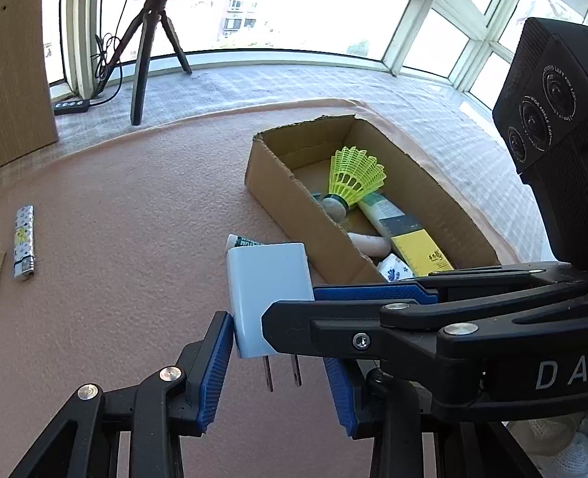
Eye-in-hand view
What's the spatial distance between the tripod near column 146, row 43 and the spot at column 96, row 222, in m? Going straight from the tripod near column 146, row 43 to the spot at column 96, row 222 covers 0.248 m.
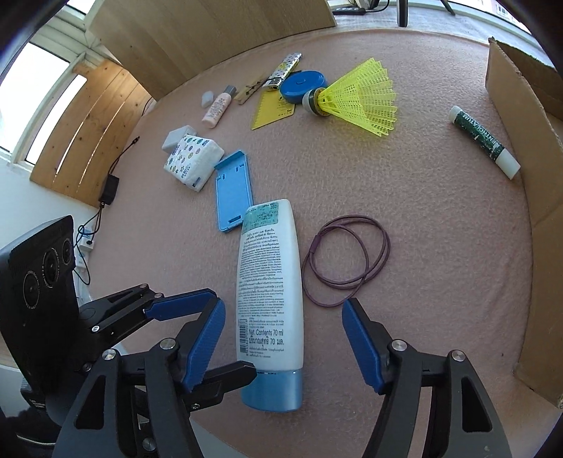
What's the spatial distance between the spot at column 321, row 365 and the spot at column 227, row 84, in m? Going straight from the spot at column 321, row 365 to the spot at column 227, row 84 covers 0.391 m.
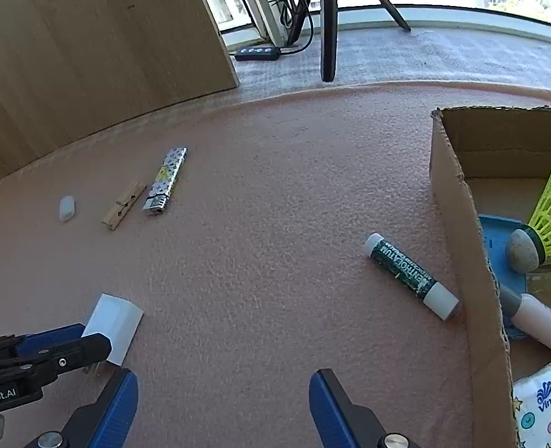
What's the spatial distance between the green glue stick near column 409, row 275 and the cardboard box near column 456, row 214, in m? Going straight from the green glue stick near column 409, row 275 to the cardboard box near column 456, row 214 covers 0.047 m.
